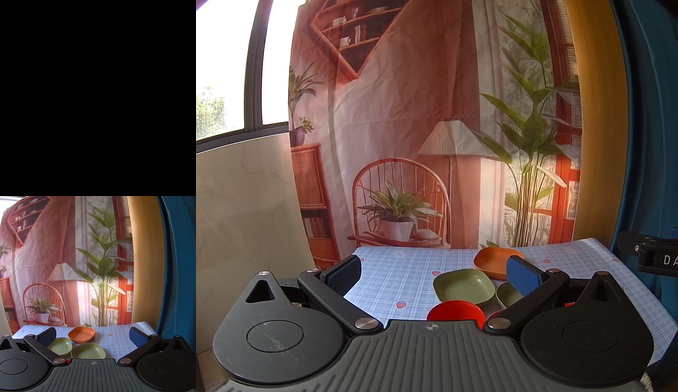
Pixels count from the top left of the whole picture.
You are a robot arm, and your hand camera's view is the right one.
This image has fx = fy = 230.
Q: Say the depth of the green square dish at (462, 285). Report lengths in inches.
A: 23
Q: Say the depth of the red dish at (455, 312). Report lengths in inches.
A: 18
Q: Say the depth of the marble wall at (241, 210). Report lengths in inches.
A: 32
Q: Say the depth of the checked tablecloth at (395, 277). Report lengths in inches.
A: 25
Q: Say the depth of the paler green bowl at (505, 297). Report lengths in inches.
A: 20
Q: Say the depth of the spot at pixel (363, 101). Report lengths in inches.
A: 30
